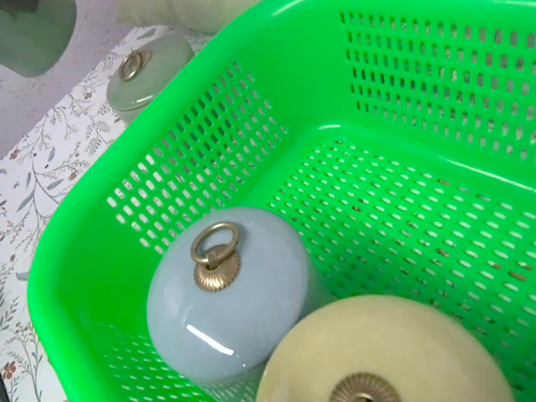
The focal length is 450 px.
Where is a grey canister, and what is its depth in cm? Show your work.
Position in the image: (237, 283)
Edges: (180, 373), (286, 221)
Span in pixels = √((286 - 180)² + (373 - 221)²) = 185 px
True span ≈ 7.6 cm
Depth = focal length · true span / span in pixels = 450 · 7.6 / 185 = 18.5 cm
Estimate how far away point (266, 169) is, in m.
0.344
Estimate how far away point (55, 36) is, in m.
0.331
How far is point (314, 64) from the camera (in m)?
0.316
